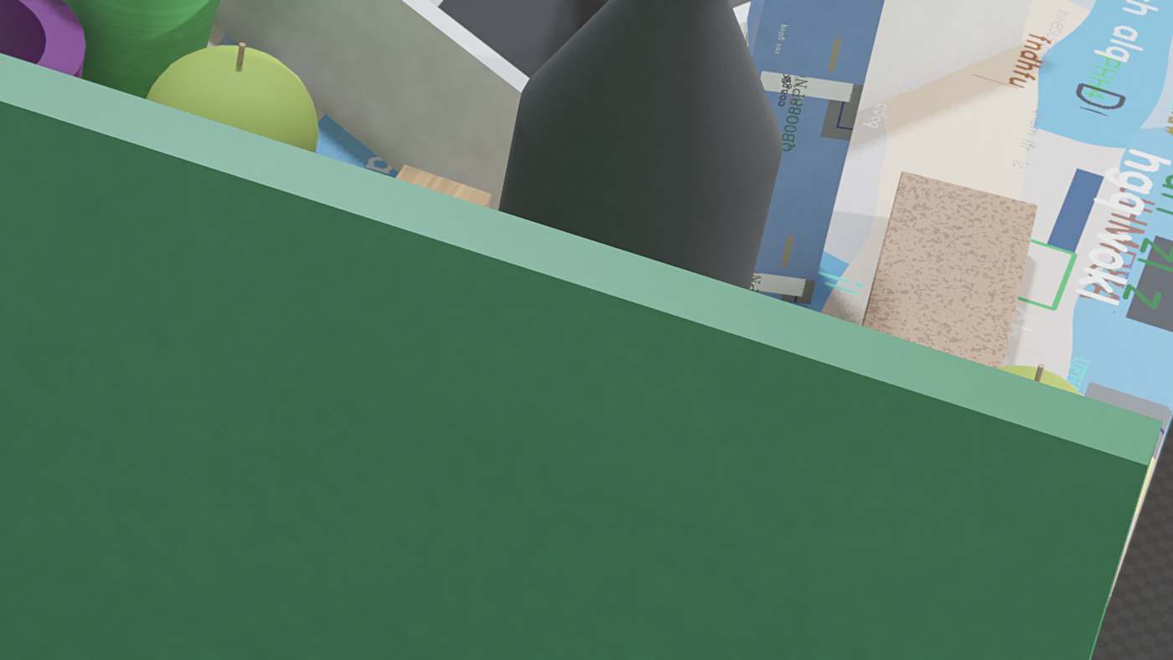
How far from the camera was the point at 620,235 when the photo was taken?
63.36 inches

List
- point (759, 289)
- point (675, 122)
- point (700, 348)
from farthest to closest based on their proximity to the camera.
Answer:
point (759, 289), point (675, 122), point (700, 348)

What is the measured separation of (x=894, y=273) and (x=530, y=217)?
35.2cm

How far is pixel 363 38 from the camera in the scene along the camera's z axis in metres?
1.979

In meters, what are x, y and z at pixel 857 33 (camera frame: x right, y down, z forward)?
(0.103, -0.112, 1.887)

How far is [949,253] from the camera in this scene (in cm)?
196.7

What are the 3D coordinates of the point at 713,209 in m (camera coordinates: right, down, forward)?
(0.041, -0.039, 1.608)

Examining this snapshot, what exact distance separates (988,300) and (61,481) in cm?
65.6

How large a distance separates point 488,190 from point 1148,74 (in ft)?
1.119

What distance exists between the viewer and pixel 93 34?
6.486 ft

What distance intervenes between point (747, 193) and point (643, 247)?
0.038 m

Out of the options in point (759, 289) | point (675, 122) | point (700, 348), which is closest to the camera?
point (700, 348)

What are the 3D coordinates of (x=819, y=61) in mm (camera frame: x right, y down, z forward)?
(89, -102, 1895)

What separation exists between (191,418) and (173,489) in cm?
2.6

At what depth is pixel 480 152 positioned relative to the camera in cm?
194.7

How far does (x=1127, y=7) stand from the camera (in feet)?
7.146

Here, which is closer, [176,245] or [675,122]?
[176,245]

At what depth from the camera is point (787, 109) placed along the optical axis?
6.261 ft

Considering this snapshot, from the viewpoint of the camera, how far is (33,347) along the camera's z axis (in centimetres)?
134.3

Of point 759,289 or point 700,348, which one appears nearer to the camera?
point 700,348

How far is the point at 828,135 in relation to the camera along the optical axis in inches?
75.43

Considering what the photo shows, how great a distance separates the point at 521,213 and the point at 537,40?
1.434 ft

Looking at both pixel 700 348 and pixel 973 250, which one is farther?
pixel 973 250
